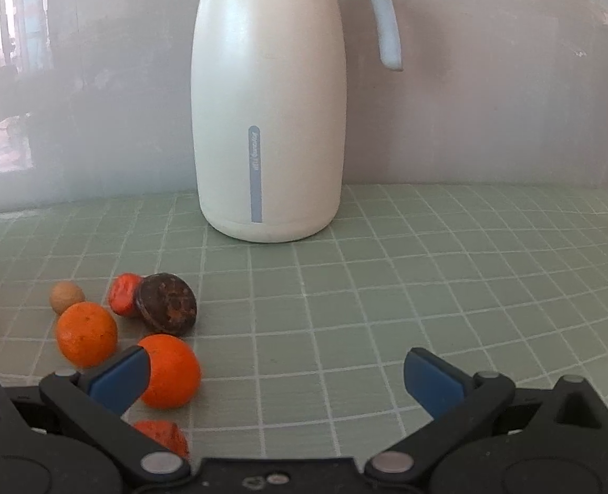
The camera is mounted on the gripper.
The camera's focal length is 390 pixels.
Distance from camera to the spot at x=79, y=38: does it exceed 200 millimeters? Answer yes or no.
yes
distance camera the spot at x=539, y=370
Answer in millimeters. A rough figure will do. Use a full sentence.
Looking through the camera, the spot at x=539, y=370 is about 216 millimeters away.
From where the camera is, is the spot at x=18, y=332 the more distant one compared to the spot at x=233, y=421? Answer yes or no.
yes
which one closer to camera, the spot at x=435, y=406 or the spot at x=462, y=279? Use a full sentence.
Of the spot at x=435, y=406 and the spot at x=462, y=279, nearest the camera position is the spot at x=435, y=406.
